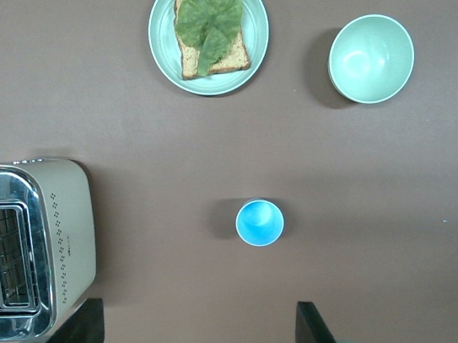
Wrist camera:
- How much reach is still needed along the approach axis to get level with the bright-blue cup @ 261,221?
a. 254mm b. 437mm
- b.
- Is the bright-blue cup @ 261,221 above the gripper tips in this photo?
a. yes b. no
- a.
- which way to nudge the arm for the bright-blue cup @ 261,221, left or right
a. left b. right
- b.
